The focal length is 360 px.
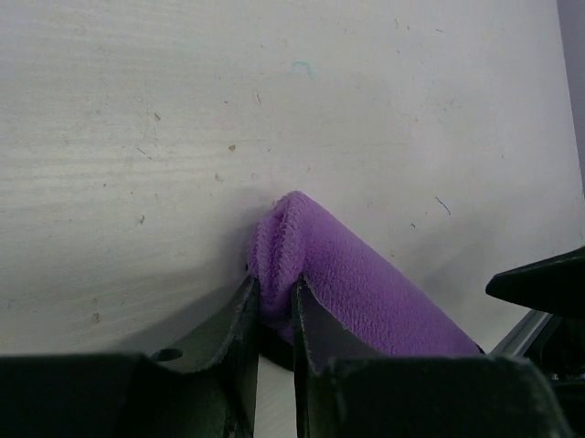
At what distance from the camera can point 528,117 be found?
1.346ft

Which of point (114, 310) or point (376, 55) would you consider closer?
point (114, 310)

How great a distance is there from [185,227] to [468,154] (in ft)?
0.84

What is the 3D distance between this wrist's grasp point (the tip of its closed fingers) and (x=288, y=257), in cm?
2.1

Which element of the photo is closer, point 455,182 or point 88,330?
point 88,330

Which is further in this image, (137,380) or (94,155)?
(94,155)

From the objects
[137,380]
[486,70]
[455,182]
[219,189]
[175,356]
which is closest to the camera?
[137,380]

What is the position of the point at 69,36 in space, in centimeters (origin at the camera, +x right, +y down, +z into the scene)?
(-7.7, -6.2, 11.8)

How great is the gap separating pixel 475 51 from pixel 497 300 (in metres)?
0.23

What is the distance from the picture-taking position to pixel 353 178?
0.20 m

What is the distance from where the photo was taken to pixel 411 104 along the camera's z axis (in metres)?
0.25

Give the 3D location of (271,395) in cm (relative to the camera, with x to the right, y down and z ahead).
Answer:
(-1.2, 7.8, 15.8)

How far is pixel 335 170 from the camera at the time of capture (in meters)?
0.20

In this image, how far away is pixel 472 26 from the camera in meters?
0.33

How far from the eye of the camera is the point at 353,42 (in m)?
0.21

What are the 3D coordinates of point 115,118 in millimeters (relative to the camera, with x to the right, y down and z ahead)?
(-65, -37, 126)

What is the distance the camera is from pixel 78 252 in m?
0.12

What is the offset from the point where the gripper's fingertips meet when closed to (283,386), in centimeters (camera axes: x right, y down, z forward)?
(0.1, 5.1, 1.5)

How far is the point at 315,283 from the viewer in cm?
13.9

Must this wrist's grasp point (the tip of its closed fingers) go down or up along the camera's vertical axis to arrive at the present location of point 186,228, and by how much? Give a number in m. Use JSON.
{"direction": "up", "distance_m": 0.022}

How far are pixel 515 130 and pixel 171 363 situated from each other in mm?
424

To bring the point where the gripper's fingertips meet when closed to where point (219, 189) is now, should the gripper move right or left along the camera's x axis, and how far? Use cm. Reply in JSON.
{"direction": "left", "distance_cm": 2.5}

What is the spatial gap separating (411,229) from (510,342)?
0.603 ft

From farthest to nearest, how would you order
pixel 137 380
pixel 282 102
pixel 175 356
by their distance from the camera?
pixel 282 102
pixel 175 356
pixel 137 380

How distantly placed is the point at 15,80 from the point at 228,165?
0.07m

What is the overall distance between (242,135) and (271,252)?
0.06m

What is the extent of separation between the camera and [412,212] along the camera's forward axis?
24.2cm
